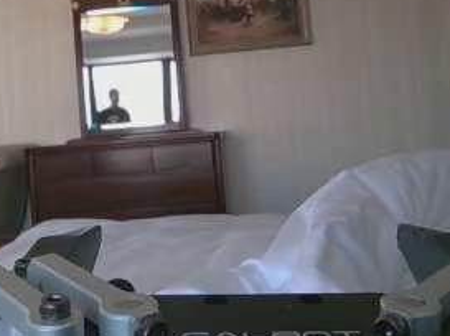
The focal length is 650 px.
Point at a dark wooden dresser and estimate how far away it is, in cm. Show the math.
Location: (122, 178)
Opposite edges: (30, 183), (221, 170)
Size in pixels = sqrt((221 - 30)**2 + (183 - 170)**2) = 191 px
True size ~ 112.2 cm
Depth = focal length * true size / size in pixels = 650 * 112.2 / 191 = 381.8 cm
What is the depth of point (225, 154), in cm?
419.6
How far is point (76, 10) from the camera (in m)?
4.25
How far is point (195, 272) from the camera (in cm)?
136.7
